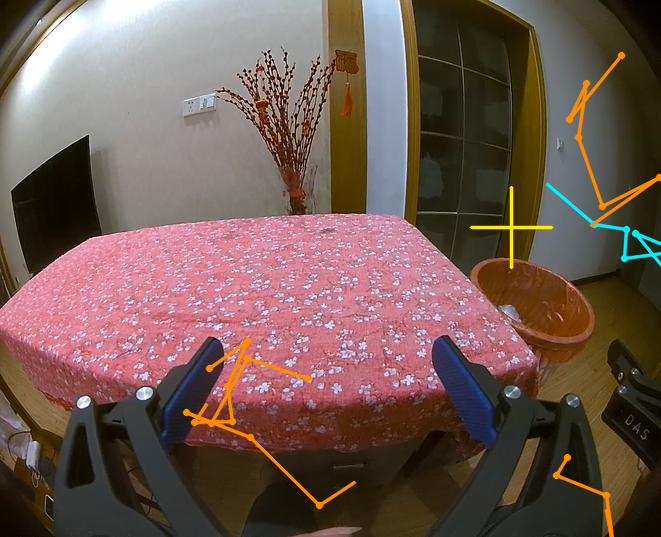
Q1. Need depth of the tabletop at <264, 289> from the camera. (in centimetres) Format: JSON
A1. {"estimate_cm": 35.1}

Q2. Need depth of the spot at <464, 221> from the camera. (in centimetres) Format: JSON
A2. {"estimate_cm": 155.0}

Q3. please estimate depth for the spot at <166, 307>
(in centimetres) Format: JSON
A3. {"estimate_cm": 30.3}

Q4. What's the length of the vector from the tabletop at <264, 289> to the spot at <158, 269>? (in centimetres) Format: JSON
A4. {"estimate_cm": 25.0}

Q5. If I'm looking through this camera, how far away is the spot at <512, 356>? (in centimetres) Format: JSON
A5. {"estimate_cm": 21.5}

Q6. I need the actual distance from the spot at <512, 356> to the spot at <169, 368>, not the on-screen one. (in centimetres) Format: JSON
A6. {"estimate_cm": 36.5}

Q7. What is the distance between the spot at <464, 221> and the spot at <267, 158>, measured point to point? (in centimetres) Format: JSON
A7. {"estimate_cm": 132.3}

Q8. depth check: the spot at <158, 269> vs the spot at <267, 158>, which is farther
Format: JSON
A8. {"estimate": "spot at <267, 158>"}

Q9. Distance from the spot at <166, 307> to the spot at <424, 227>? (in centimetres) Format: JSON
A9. {"estimate_cm": 154.5}

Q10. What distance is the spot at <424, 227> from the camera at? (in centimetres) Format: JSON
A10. {"estimate_cm": 155.2}

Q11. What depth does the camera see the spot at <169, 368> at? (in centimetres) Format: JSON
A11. {"estimate_cm": 20.8}

